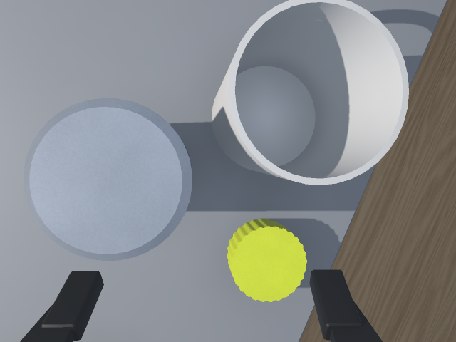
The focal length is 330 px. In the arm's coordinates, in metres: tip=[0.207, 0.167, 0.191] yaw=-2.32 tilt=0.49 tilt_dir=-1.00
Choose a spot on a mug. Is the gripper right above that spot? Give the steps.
Mug: pixel (313, 93)
Going straight down, the gripper lands at: (196, 205)
Gap right in the image ≈ 0.089 m
Gap up in the image ≈ 0.085 m
Image right, in the arm's axes = (cos(yaw), sin(yaw)) = (cos(-2.32), sin(-2.32)) = (-0.681, -0.732)
Image up, in the arm's axes = (-sin(yaw), cos(yaw)) = (0.732, -0.681)
Move = gap right × image right + gap up × image up = 0.089 × (-0.681, -0.732) + 0.085 × (0.732, -0.681) = (0.002, -0.123) m
New position = tip + move = (0.207, 0.167) + (0.002, -0.123) = (0.209, 0.044) m
Distance to move = √(0.002² + (-0.123)²) = 0.123 m
Lined up (within 0.02 m)? 0.123 ≥ 0.02, so no
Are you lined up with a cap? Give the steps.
Cap: pixel (266, 260)
Going straight down, the gripper lands at: (196, 205)
Gap right in the image ≈ 0.048 m
Gap up in the image ≈ -0.036 m
Image right, in the arm's axes = (cos(yaw), sin(yaw)) = (cos(-2.32), sin(-2.32)) = (-0.681, -0.732)
Image up, in the arm's axes = (-sin(yaw), cos(yaw)) = (0.732, -0.681)
Move = gap right × image right + gap up × image up = 0.048 × (-0.681, -0.732) + (-0.036) × (0.732, -0.681) = (-0.059, -0.011) m
New position = tip + move = (0.207, 0.167) + (-0.059, -0.011) = (0.148, 0.156) m
Distance to move = √((-0.059)² + (-0.011)²) = 0.060 m
Lined up (within 0.02 m)? 0.060 ≥ 0.02, so no
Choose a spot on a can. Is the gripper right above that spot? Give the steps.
Can: pixel (107, 179)
Going straight down, the gripper lands at: (196, 205)
Gap right in the image ≈ -0.036 m
Gap up in the image ≈ 0.030 m
Image right, in the arm's axes = (cos(yaw), sin(yaw)) = (cos(-2.32), sin(-2.32)) = (-0.681, -0.732)
Image up, in the arm's axes = (-sin(yaw), cos(yaw)) = (0.732, -0.681)
Move = gap right × image right + gap up × image up = -0.036 × (-0.681, -0.732) + 0.030 × (0.732, -0.681) = (0.046, 0.006) m
New position = tip + move = (0.207, 0.167) + (0.046, 0.006) = (0.253, 0.173) m
Distance to move = √(0.046² + 0.006²) = 0.046 m
Lined up (within 0.02 m)? 0.046 ≥ 0.02, so no
